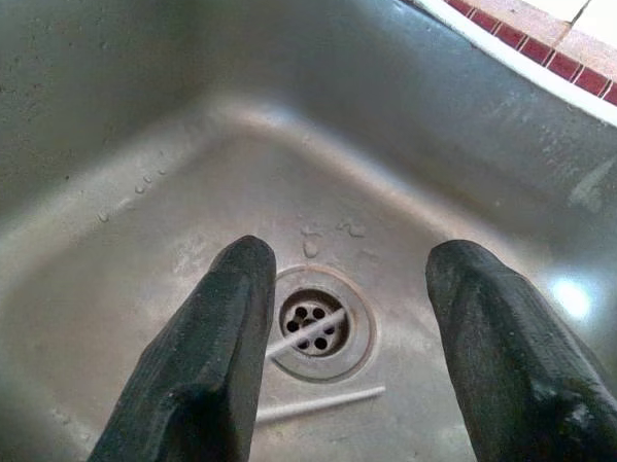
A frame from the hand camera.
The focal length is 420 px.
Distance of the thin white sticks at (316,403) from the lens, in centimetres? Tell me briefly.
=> The range from the camera to the thin white sticks at (316,403) is 26.7 cm.
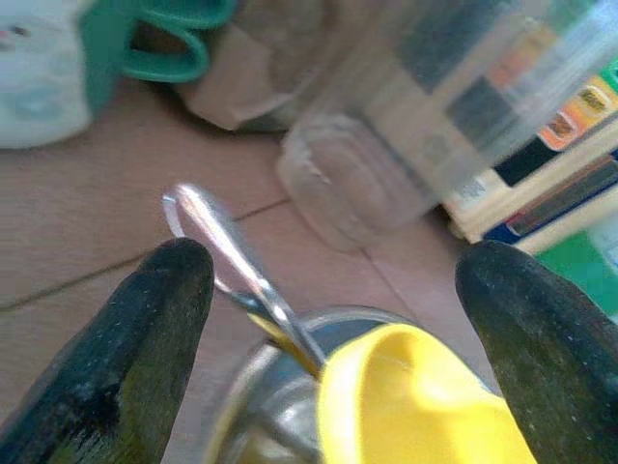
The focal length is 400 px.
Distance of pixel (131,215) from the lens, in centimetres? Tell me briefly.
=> The range from the camera to pixel (131,215) is 15.5 cm.
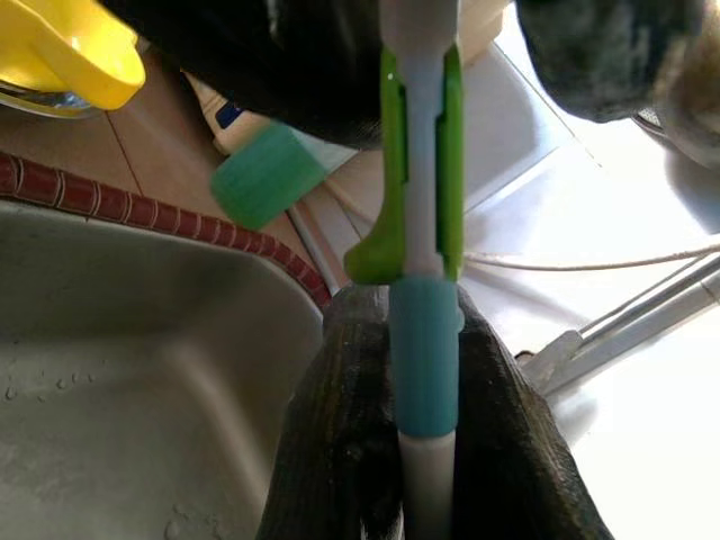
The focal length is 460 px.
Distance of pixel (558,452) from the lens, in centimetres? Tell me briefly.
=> The range from the camera to pixel (558,452) is 5.6 cm.
